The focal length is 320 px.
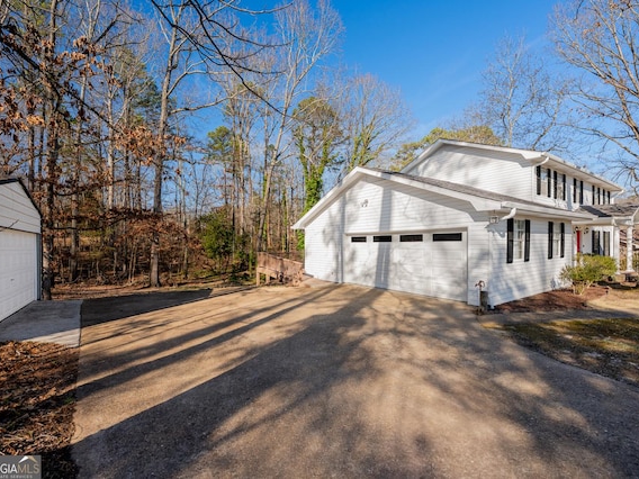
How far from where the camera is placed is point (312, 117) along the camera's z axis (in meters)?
23.6

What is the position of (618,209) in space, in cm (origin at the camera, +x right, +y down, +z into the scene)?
(1468, -148, 1502)

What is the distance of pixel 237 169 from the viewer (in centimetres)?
2458

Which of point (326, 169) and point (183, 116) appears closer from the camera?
point (183, 116)

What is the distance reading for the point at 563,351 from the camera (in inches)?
204

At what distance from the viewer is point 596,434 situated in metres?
2.90

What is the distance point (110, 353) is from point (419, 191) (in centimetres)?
903

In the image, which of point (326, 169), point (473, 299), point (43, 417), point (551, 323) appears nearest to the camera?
point (43, 417)

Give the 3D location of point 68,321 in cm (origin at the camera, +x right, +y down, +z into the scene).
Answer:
(-589, 191, 762)

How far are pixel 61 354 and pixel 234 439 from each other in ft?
13.7

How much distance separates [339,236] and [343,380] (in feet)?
31.7

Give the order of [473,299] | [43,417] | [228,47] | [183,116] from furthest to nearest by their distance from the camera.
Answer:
1. [183,116]
2. [228,47]
3. [473,299]
4. [43,417]

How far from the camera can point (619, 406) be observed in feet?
11.2

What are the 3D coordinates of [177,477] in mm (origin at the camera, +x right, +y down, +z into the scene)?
(-1098, 1841, 2487)

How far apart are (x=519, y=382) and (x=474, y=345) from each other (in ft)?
5.05

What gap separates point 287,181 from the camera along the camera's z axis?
31.4 m

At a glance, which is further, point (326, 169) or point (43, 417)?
point (326, 169)

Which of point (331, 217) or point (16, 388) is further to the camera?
point (331, 217)

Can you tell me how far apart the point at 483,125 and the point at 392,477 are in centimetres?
2636

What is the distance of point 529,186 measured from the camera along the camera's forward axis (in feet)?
37.8

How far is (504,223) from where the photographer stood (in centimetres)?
876

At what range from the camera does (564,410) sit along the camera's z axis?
3.34m

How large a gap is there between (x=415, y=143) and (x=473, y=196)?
19.9 metres
